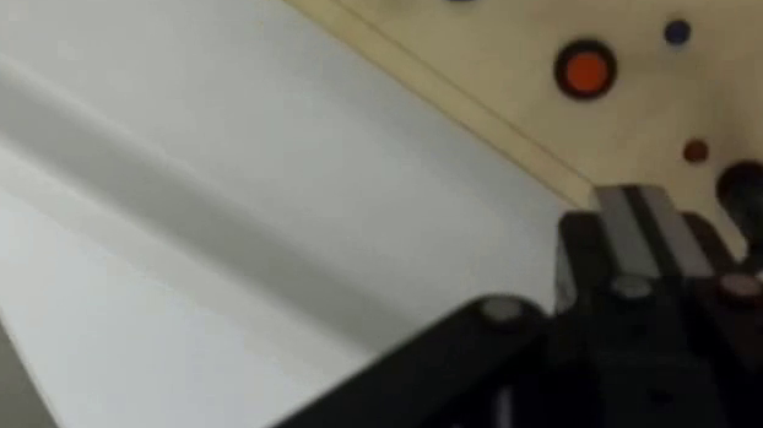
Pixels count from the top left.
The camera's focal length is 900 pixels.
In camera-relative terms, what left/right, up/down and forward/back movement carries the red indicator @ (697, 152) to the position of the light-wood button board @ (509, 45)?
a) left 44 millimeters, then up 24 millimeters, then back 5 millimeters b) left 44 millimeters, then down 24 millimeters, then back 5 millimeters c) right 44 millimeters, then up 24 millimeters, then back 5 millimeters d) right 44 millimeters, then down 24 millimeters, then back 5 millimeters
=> a
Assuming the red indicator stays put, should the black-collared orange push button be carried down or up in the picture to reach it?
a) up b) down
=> b
